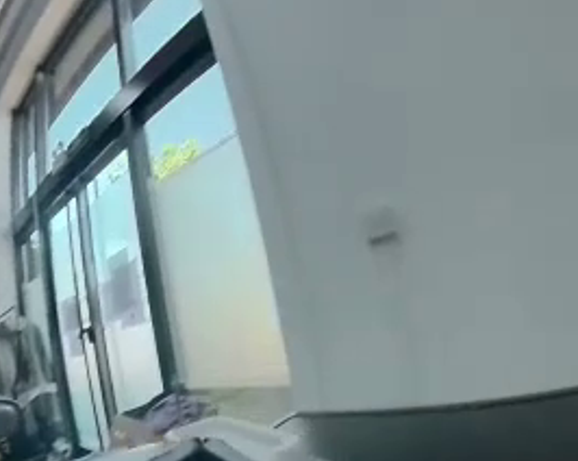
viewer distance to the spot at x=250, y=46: 1.21 meters.
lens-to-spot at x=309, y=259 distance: 1.03 meters.
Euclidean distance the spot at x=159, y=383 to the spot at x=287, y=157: 1.60 meters.
